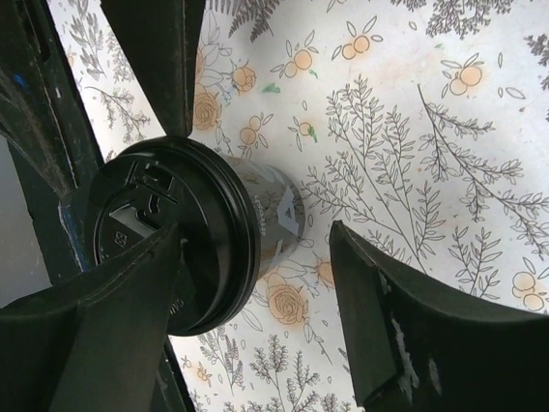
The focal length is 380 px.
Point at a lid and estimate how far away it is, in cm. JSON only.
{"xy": [168, 180], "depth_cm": 14.9}
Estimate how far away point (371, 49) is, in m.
0.216
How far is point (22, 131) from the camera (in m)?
0.132
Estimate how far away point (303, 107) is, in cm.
23.9
